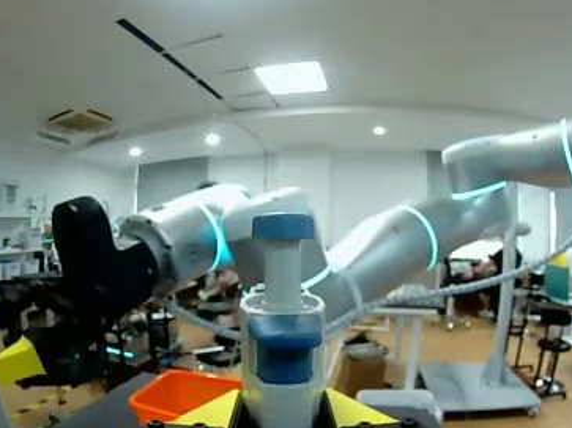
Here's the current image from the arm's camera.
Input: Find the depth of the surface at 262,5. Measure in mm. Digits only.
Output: 1943
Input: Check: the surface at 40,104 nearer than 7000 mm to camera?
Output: Yep
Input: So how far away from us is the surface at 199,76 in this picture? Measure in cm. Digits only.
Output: 298.6
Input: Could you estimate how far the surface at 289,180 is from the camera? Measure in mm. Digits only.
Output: 5352
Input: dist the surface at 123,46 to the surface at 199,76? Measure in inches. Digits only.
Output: 34.7
